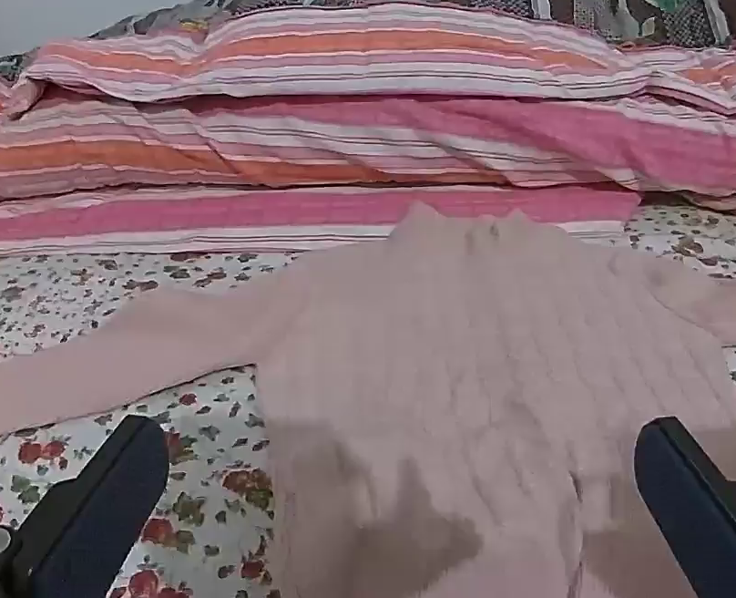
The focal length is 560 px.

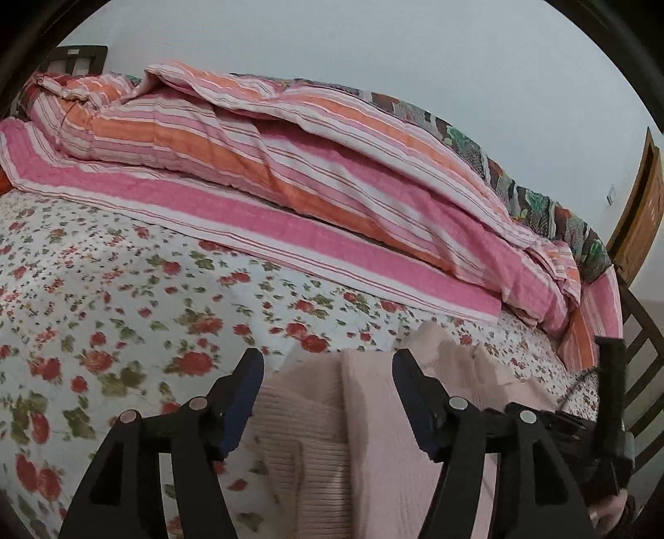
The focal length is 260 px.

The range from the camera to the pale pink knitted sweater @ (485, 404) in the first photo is 38.8 centimetres.
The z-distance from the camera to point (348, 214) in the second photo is 34.8 centimetres.
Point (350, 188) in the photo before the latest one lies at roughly 65.5 centimetres from the camera.
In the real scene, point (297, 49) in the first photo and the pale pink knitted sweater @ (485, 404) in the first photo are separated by 44.0 centimetres, point to point.
